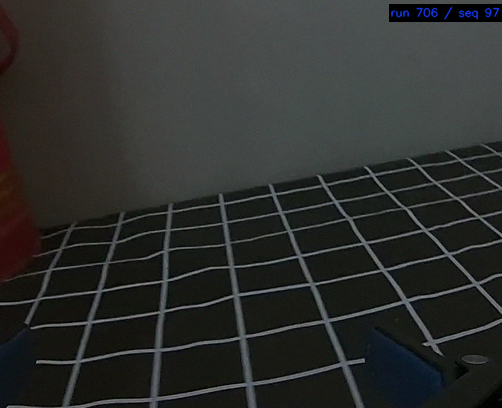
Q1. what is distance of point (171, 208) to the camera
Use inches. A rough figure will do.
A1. It's roughly 18 inches from the lens.

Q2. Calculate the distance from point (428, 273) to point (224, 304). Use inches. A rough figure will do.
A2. Just about 5 inches.

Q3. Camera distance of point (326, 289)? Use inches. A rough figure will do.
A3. I'd estimate 12 inches.

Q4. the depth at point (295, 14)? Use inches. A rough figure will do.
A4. Estimated at 18 inches.

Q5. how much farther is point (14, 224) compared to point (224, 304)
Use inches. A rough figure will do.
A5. Approximately 3 inches.

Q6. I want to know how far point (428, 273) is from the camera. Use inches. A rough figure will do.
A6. 12 inches or so.

